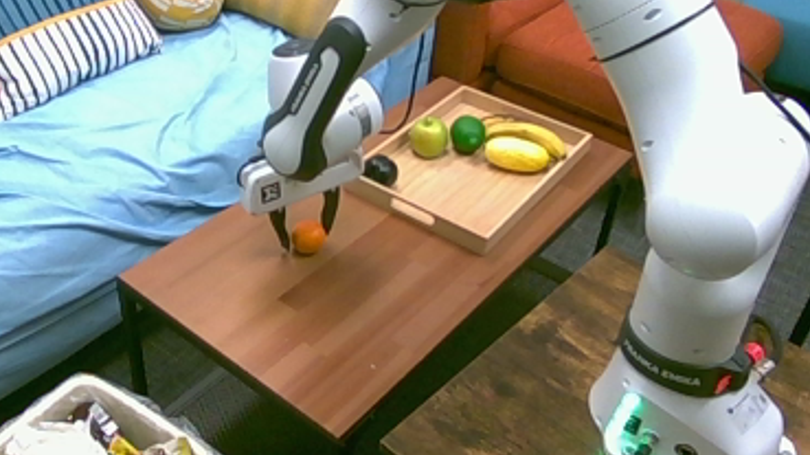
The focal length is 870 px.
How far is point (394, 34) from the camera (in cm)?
99.2
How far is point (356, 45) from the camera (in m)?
0.99
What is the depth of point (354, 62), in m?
1.00
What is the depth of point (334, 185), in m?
1.34
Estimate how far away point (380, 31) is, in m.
0.99
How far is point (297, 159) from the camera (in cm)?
110.3
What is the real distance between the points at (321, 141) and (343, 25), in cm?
15.9
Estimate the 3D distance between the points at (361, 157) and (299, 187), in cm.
10.7
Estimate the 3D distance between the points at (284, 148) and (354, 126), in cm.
10.1
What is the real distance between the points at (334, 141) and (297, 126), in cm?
5.5
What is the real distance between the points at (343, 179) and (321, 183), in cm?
3.9
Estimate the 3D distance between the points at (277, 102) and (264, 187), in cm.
14.1
